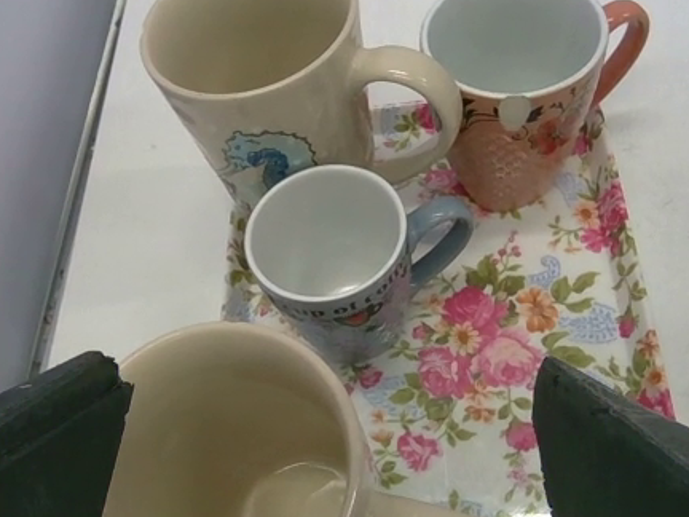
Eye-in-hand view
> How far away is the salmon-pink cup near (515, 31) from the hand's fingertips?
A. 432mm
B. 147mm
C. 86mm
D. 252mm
D
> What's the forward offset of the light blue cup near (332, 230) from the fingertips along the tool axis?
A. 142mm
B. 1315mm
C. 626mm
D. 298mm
A
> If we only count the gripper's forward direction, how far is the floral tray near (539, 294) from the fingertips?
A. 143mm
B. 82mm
A
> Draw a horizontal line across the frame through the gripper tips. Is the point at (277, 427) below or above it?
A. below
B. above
A
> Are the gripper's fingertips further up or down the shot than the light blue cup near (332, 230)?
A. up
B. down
B
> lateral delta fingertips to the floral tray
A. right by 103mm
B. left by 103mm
A
